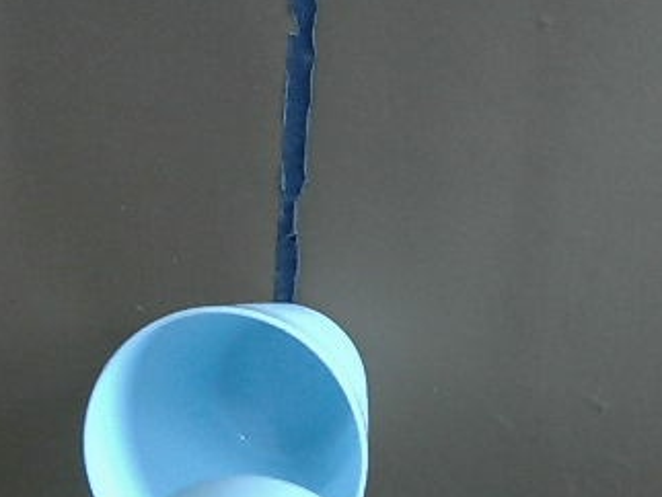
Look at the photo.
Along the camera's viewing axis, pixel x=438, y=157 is 317 mm out.
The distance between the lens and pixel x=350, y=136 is 321 mm.
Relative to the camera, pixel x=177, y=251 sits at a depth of 334 mm.
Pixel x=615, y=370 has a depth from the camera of 313 mm.
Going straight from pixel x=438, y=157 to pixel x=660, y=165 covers 71 mm.
